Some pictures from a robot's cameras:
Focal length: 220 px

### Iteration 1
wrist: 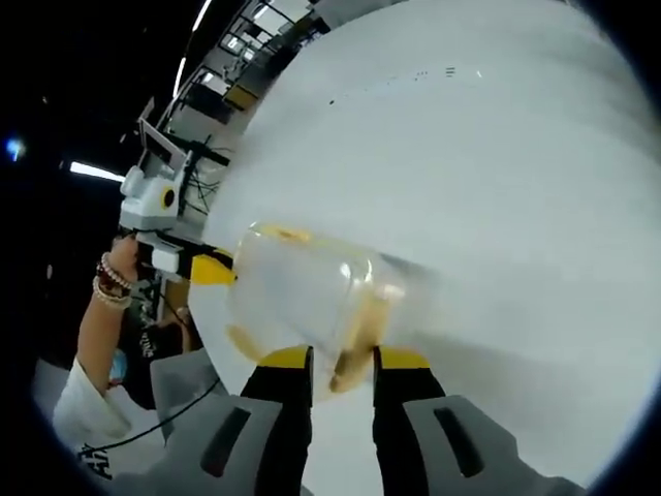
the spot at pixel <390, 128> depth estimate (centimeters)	22
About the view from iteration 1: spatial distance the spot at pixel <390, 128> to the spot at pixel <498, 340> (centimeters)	24

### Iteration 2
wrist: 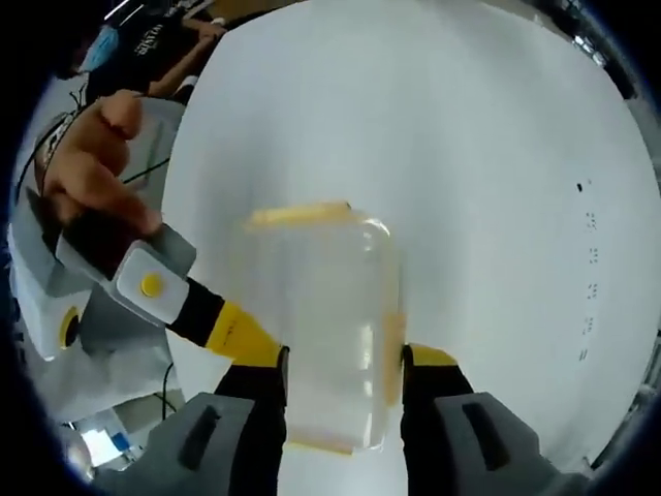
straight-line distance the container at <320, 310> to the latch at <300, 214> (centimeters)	9
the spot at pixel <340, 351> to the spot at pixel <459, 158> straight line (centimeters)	21
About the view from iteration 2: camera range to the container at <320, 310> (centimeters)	19
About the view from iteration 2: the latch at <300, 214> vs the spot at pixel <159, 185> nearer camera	latch at <300, 214>

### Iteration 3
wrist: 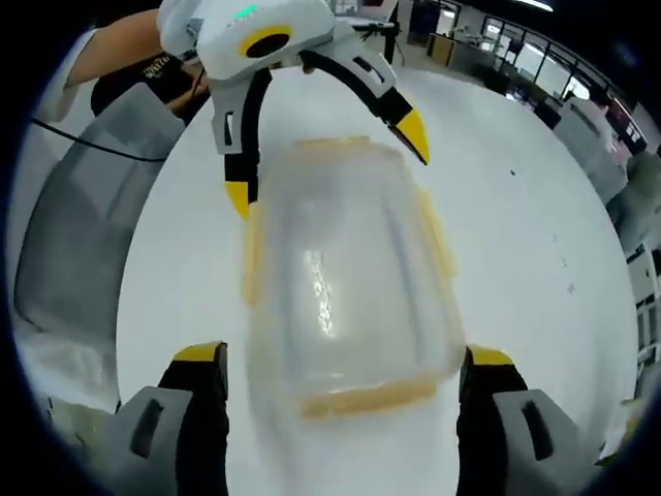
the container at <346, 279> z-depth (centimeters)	18
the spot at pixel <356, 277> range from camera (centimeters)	18
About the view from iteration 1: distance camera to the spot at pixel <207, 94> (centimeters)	357

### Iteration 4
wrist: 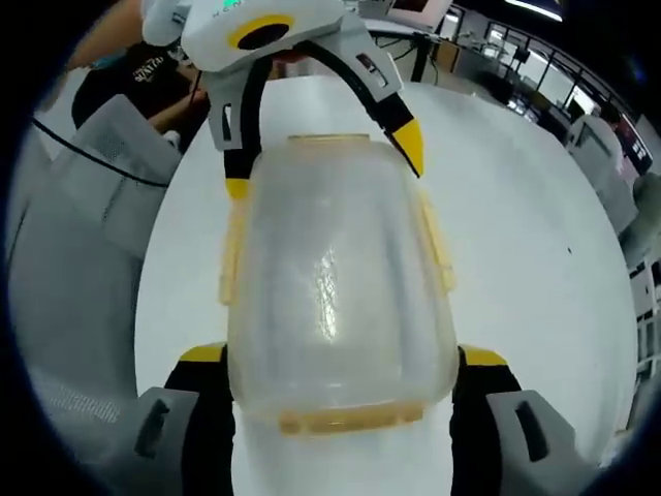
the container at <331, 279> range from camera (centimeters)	10
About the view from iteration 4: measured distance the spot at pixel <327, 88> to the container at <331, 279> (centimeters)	42

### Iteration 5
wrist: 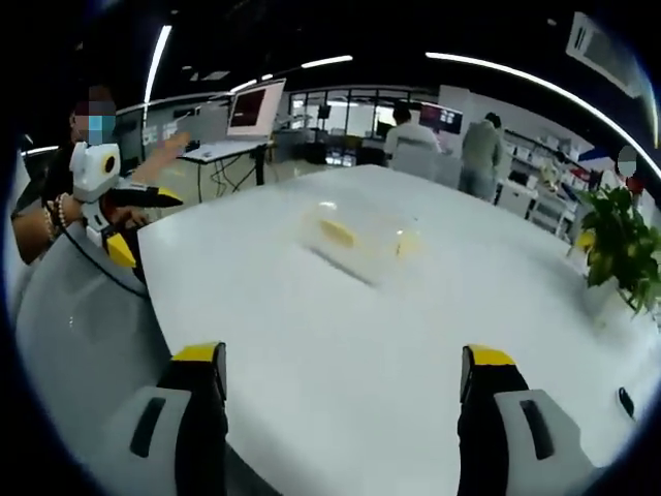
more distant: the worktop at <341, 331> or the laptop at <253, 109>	laptop
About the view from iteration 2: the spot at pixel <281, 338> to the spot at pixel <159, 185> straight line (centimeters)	33
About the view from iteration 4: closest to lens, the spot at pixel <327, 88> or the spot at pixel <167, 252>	spot at pixel <167, 252>
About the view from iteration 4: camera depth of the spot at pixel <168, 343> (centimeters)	14
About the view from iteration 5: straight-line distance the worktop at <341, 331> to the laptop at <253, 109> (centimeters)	85
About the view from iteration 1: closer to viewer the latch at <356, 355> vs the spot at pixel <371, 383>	latch at <356, 355>
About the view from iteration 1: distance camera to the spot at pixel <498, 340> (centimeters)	11
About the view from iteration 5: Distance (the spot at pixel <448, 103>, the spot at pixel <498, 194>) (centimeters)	351
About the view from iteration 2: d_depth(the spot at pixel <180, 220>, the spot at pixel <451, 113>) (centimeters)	8
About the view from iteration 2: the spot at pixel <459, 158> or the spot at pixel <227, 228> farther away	spot at pixel <227, 228>
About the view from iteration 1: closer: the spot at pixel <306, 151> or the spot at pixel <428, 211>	spot at pixel <428, 211>
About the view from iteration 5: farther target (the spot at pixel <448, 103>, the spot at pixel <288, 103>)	spot at pixel <288, 103>
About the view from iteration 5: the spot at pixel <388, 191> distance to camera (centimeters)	75
